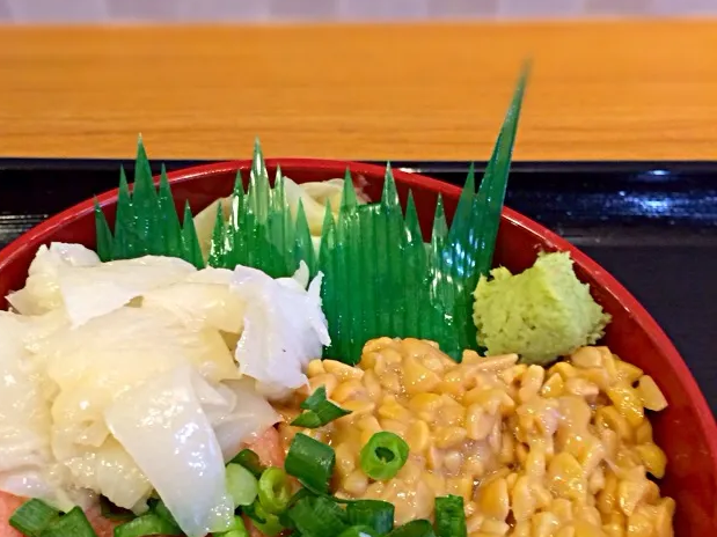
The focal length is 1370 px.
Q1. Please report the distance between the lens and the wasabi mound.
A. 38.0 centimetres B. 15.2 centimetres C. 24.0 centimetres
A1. C

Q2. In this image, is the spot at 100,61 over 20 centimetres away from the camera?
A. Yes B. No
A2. A

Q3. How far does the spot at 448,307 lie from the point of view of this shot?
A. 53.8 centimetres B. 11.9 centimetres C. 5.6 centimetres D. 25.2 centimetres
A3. D

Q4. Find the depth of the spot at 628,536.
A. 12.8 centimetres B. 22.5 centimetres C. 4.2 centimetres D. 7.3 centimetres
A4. B

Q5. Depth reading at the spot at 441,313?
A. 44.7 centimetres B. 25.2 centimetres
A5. B

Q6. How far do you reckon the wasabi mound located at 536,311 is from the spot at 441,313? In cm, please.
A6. 2.0 centimetres.

